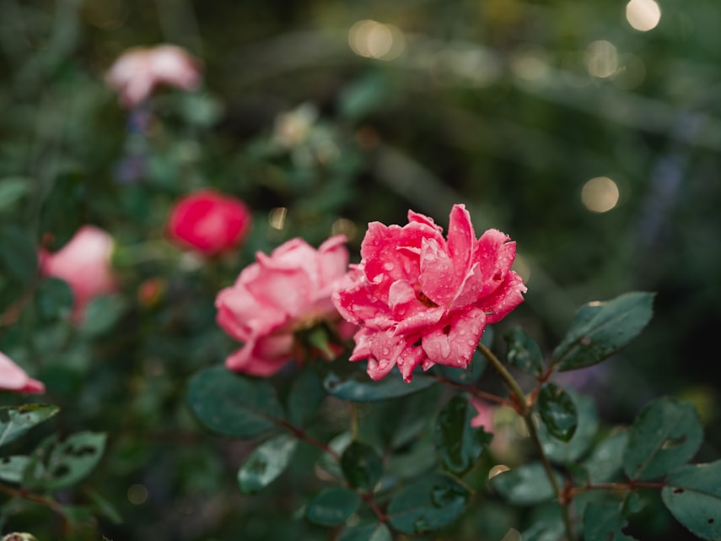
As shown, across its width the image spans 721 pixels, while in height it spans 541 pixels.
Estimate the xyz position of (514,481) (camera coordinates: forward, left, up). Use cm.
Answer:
(50, -11, -15)

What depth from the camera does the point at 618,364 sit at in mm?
1081

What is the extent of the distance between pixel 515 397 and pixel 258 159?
0.61 metres

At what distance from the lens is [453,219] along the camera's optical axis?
357 mm

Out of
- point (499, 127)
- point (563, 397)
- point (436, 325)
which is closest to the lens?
point (436, 325)

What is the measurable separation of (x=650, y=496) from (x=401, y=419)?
22cm

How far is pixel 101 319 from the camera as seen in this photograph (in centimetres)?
65

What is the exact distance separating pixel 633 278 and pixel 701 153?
333 millimetres

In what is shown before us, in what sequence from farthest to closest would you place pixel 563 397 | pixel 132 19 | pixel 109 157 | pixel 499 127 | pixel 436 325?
pixel 132 19
pixel 499 127
pixel 109 157
pixel 563 397
pixel 436 325

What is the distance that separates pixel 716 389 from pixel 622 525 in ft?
2.92

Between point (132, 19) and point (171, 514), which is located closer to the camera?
point (171, 514)

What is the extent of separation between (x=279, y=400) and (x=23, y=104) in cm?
99

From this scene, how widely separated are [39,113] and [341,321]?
0.85m

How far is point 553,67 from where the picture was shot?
1308 millimetres

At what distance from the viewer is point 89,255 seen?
30.7 inches

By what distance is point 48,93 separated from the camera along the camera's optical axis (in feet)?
3.61

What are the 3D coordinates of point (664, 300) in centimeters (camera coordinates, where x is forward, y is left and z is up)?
(123, -55, -5)

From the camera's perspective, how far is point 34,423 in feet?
1.26

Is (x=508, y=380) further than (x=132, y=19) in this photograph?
No

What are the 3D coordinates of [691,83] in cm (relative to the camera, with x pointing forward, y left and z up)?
(123, -59, 34)

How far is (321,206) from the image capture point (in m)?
0.82

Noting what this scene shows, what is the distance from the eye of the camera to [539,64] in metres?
1.26

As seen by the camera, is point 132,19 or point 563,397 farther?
point 132,19
